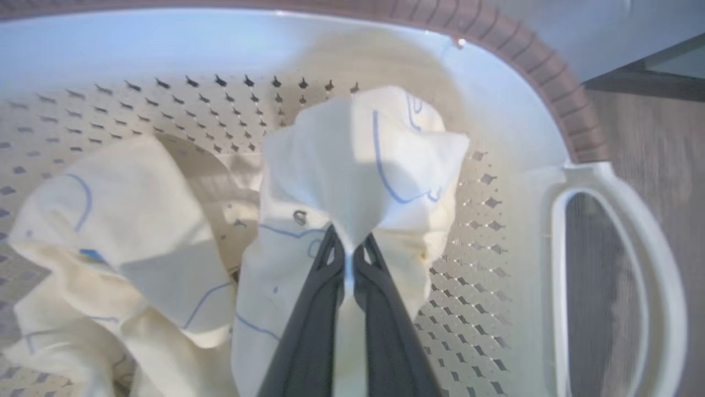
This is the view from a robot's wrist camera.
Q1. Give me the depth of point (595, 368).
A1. 31.1 centimeters

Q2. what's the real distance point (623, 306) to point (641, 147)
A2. 21.2 centimeters

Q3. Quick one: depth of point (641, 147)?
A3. 34.3 centimeters

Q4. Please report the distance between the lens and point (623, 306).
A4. 32.5 centimeters

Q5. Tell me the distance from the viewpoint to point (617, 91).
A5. 33.2 centimeters

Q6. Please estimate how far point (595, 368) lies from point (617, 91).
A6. 34.9 centimeters

